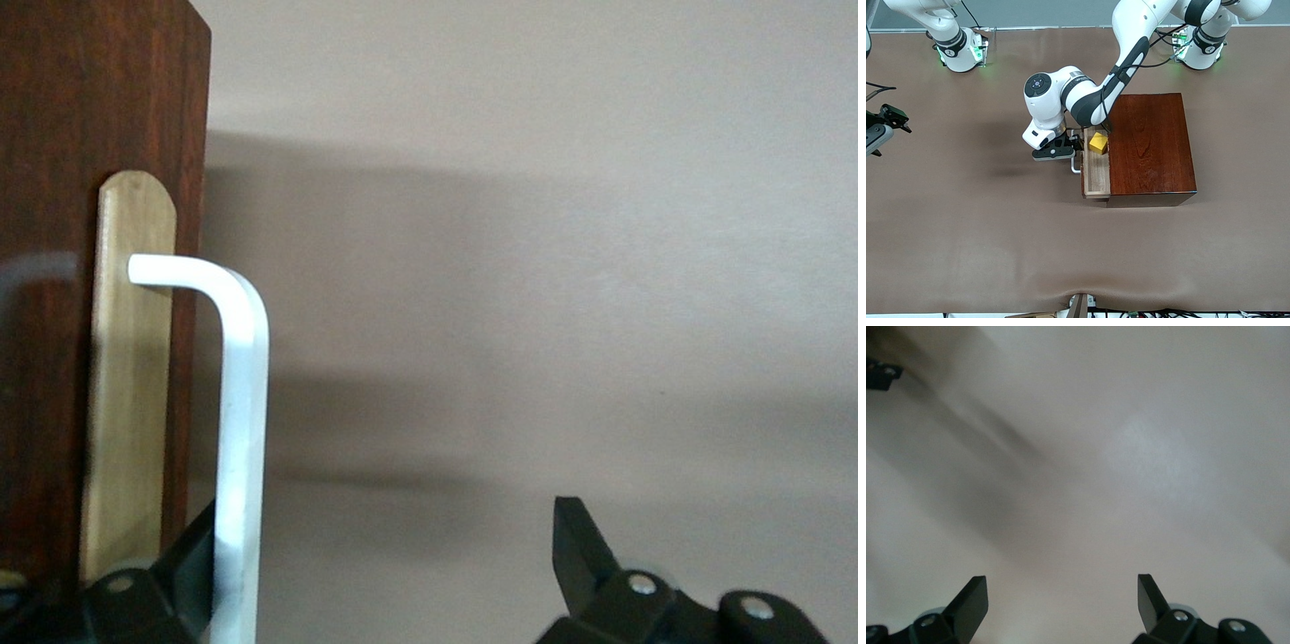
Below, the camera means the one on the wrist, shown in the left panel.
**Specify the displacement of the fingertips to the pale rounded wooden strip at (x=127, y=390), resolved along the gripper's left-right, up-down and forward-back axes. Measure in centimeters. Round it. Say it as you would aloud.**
left by seven centimetres, up by five centimetres, back by three centimetres

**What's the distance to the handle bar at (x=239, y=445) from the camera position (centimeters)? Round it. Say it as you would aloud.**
thirteen centimetres

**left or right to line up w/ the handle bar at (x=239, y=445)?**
left

